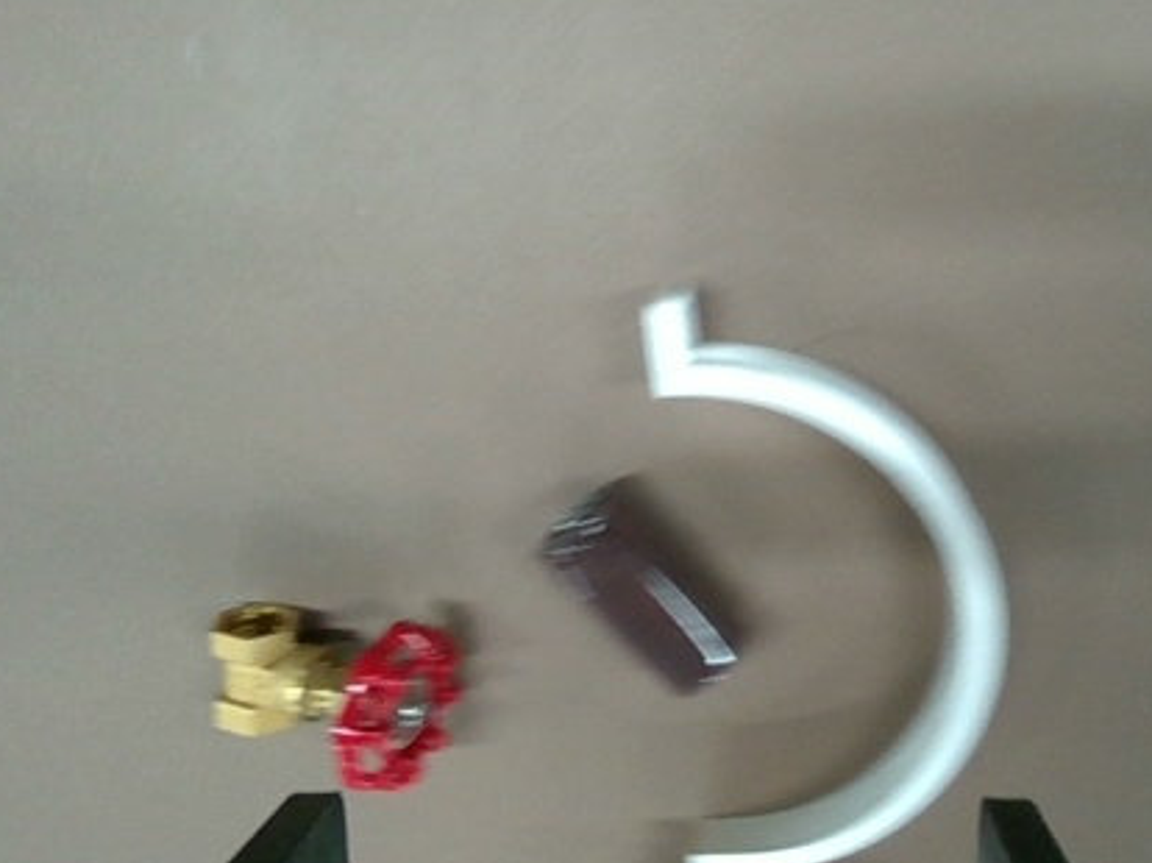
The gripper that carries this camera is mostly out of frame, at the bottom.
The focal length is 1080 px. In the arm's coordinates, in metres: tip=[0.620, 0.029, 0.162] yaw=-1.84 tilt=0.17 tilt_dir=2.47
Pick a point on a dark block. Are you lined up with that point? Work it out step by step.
Dark block: at (638, 586)
Spot straight below the gripper: (731, 520)
Gap right in the picture ≈ -0.025 m
Gap up in the picture ≈ -0.011 m
Picture right, in the arm's axes = (cos(yaw), sin(yaw)) = (cos(-1.84), sin(-1.84)) = (-0.266, -0.964)
Picture up, in the arm's axes = (-sin(yaw), cos(yaw)) = (0.964, -0.266)
Move = gap right × picture right + gap up × picture up = -0.025 × (-0.266, -0.964) + (-0.011) × (0.964, -0.266) = (-0.004, 0.027) m
Target = tip + move = (0.620, 0.029) + (-0.004, 0.027) = (0.616, 0.056) m
Distance to move = √((-0.004)² + 0.027²) = 0.027 m
Lined up (within 0.02 m)? 0.027 ≥ 0.02, so no
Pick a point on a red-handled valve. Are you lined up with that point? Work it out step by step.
Red-handled valve: at (360, 691)
Spot straight below the gripper: (731, 520)
Gap right in the picture ≈ -0.103 m
Gap up in the picture ≈ -0.038 m
Picture right, in the arm's axes = (cos(yaw), sin(yaw)) = (cos(-1.84), sin(-1.84)) = (-0.266, -0.964)
Picture up, in the arm's axes = (-sin(yaw), cos(yaw)) = (0.964, -0.266)
Move = gap right × picture right + gap up × picture up = -0.103 × (-0.266, -0.964) + (-0.038) × (0.964, -0.266) = (-0.009, 0.109) m
Target = tip + move = (0.620, 0.029) + (-0.009, 0.109) = (0.611, 0.138) m
Distance to move = √((-0.009)² + 0.109²) = 0.109 m
Lined up (within 0.02 m)? 0.109 ≥ 0.02, so no
